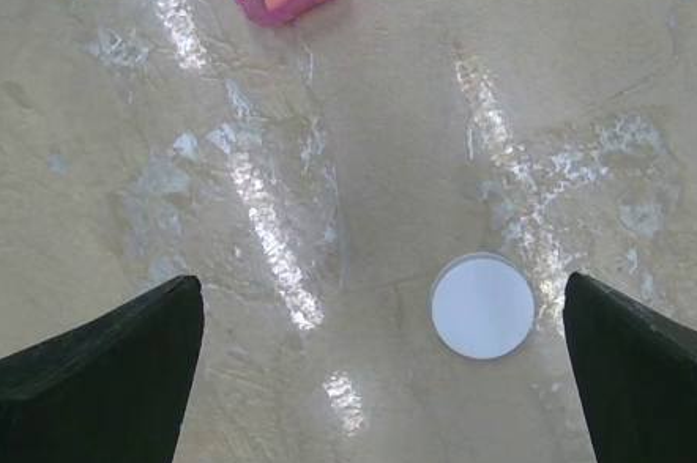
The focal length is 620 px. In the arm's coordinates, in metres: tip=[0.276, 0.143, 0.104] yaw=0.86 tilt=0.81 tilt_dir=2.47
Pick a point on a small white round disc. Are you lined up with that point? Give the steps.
Small white round disc: pixel (481, 298)
Where the gripper would land if lowered vertically: (394, 244)
Error right in the image ≈ 0.033 m
Error up in the image ≈ -0.019 m
Image right, in the arm's axes = (cos(yaw), sin(yaw)) = (cos(0.86), sin(0.86)) = (0.652, 0.758)
Image up, in the arm's axes = (-sin(yaw), cos(yaw)) = (-0.758, 0.652)
Move = error right × image right + error up × image up = 0.033 × (0.652, 0.758) + (-0.019) × (-0.758, 0.652) = (0.036, 0.013) m
Goal = tip + move = (0.276, 0.143) + (0.036, 0.013) = (0.312, 0.156) m
Distance to move = √(0.036² + 0.013²) = 0.038 m
Lined up (within 0.02 m)? 0.038 ≥ 0.02, so no
